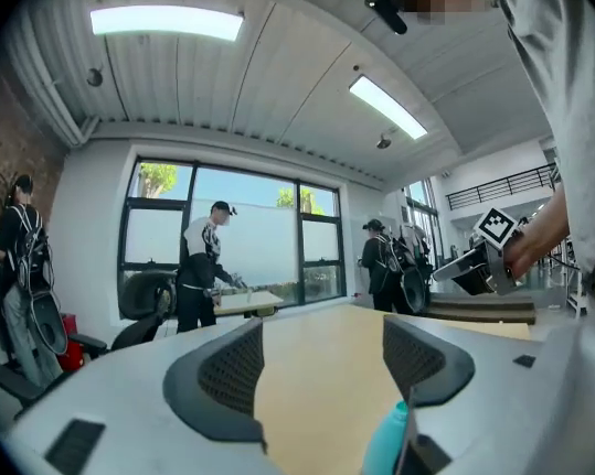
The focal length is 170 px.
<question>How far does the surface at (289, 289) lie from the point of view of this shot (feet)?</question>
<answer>The depth is 8.8 feet.</answer>
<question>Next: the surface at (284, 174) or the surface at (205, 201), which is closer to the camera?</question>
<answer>Looks like the surface at (205, 201).</answer>
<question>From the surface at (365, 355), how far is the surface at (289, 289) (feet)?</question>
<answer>Just about 7.6 feet.</answer>
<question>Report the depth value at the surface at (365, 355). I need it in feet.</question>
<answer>Around 1.4 feet.</answer>
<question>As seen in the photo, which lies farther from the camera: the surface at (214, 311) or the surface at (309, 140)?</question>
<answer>The surface at (309, 140) is the farther one.</answer>
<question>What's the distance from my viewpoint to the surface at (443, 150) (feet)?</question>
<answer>I'd estimate 6.9 feet.</answer>
